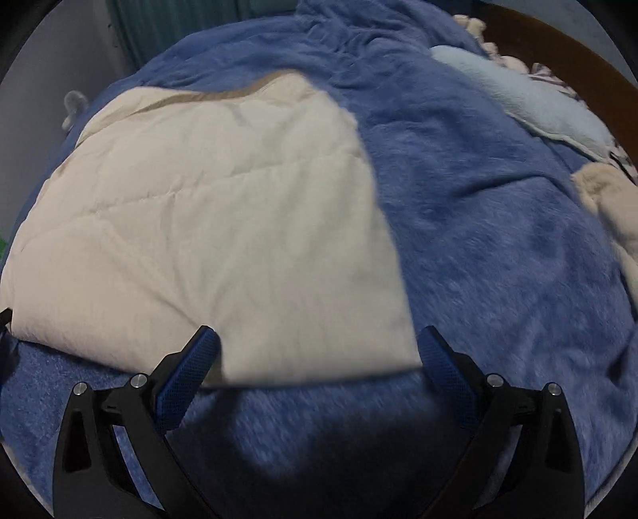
the point at (432, 98) camera range:
24.2 cm.
the point at (396, 66) depth beyond the point at (455, 205):
12.2 cm.
viewer distance to the point at (289, 460):
9.1 cm.
true distance the point at (195, 198) to the point at (282, 261):
7.3 cm.
